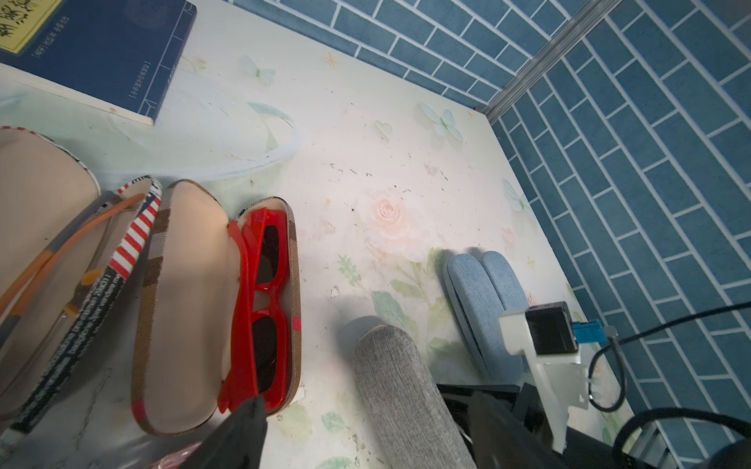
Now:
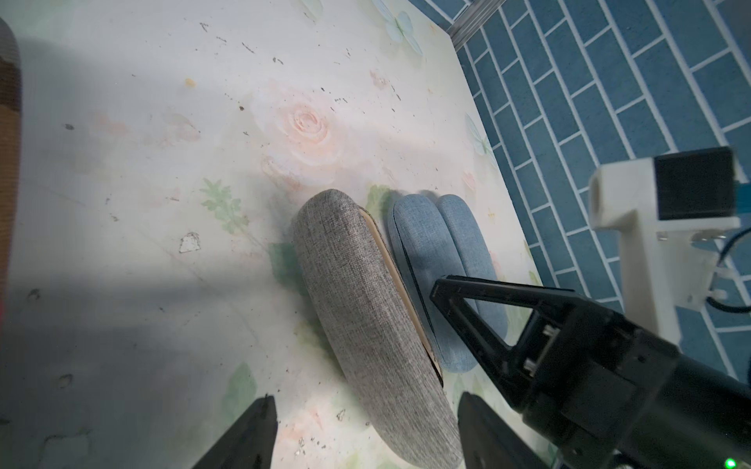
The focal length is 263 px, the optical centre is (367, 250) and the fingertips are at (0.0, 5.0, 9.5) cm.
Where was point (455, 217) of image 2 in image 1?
[495, 269]
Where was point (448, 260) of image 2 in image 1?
[490, 301]
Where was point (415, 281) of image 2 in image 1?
[464, 314]
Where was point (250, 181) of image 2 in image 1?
[360, 254]
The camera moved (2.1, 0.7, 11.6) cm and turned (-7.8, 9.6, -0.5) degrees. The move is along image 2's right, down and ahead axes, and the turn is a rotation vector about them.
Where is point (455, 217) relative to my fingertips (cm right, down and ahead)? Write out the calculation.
In image 1: (495, 269)
Lens distortion: small, but non-square pixels can throw off triangulation
Depth by eye ≈ 27.5 cm
Right of the camera ≈ 9.3 cm
Down from the camera ≈ -3.3 cm
Offset = (right, down, depth) - fingertips = (9.3, -3.3, 27.5) - (0.0, 5.0, 9.5) = (9.3, -8.3, 18.0) cm
Between the fingers? no
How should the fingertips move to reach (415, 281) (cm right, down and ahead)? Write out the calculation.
In image 1: (464, 314)
Lens distortion: small
Corrected for the turn = (464, 314) rotated by (7.8, -9.6, 0.5) degrees = (414, 276)
Parallax in y = 276 - 281 = -5 px, too small to triangulate
Depth by eye ≈ 23.1 cm
Right of the camera ≈ 4.2 cm
Down from the camera ≈ 2.5 cm
Offset = (right, down, depth) - fingertips = (4.2, 2.5, 23.1) - (0.0, 5.0, 9.5) = (4.2, -2.5, 13.6) cm
Between the fingers? no
